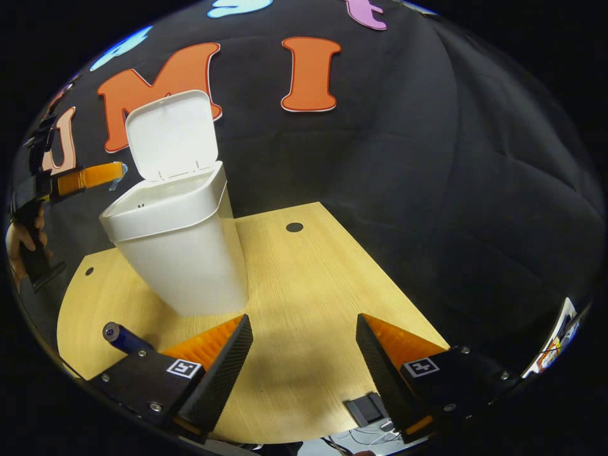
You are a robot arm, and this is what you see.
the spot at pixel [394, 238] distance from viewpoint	72.0 cm
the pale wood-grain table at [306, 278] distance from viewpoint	44.2 cm
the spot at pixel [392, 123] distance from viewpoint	51.4 cm
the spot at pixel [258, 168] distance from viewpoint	56.8 cm
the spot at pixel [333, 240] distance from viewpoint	55.7 cm
